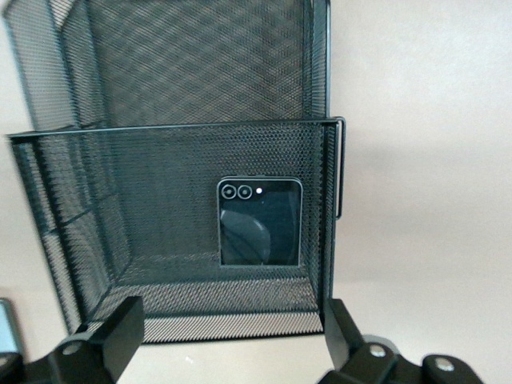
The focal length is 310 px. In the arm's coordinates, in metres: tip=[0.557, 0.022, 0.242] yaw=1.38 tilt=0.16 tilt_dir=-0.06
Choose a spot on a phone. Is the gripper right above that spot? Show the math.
Phone: at (260, 208)
Where the gripper would land: (241, 227)
Gap right in the picture ≈ 0.016 m
Gap up in the picture ≈ 0.017 m
Picture right, in the arm's axes = (cos(yaw), sin(yaw)) = (cos(1.38), sin(1.38)) = (0.190, 0.982)
Picture up, in the arm's axes = (-sin(yaw), cos(yaw)) = (-0.982, 0.190)
Move = gap right · picture right + gap up · picture up = 0.016 · (0.190, 0.982) + 0.017 · (-0.982, 0.190) = (-0.014, 0.019) m
Goal = tip + move = (0.557, 0.022) + (-0.014, 0.019) = (0.543, 0.041) m
Length of the move = √((-0.014)² + 0.019²) = 0.024 m
Lined up (within 0.02 m)? 0.024 ≥ 0.02, so no
